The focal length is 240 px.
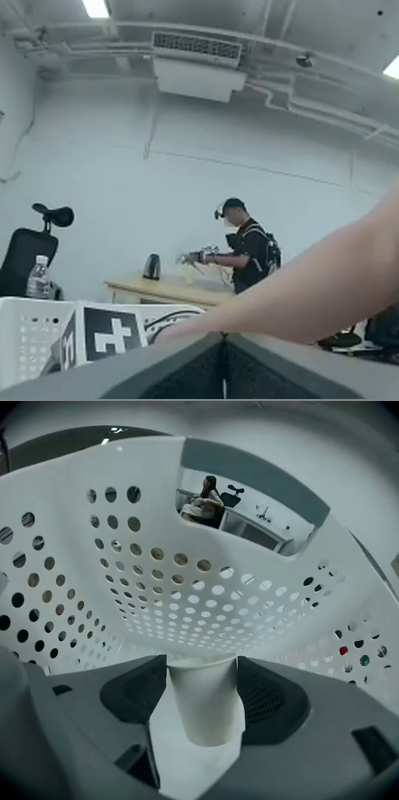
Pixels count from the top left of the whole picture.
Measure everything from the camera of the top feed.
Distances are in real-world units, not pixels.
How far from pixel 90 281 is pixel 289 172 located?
272.9cm

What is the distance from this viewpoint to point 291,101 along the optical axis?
2.867 meters

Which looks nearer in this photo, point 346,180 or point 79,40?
point 79,40

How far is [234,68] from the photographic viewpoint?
8.374ft

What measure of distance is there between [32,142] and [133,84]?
1.575 metres

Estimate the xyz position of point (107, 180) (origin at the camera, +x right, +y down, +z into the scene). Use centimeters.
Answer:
(-108.5, -23.3, 275.5)

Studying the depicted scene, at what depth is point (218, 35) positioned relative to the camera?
8.070 feet

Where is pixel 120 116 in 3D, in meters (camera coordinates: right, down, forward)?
(-1.037, -1.105, 3.016)

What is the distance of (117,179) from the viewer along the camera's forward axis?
2.766m

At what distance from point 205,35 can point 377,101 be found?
259.1 centimetres

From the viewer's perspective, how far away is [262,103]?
10.499 feet

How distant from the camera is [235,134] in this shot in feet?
9.935

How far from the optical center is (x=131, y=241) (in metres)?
2.606

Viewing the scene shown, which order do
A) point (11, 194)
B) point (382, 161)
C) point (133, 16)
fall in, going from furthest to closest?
point (382, 161) > point (11, 194) > point (133, 16)

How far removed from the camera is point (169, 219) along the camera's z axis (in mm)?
2690

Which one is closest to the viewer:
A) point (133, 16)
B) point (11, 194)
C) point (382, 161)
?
point (133, 16)

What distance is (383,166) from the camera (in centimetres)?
300.6

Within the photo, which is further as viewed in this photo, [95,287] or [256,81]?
[256,81]

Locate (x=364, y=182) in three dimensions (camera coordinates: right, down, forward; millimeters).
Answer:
(2325, -282, 2923)

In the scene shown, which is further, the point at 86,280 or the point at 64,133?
the point at 64,133

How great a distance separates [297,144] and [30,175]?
350.7cm

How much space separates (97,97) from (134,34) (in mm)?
1031

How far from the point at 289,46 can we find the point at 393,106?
81.34 inches
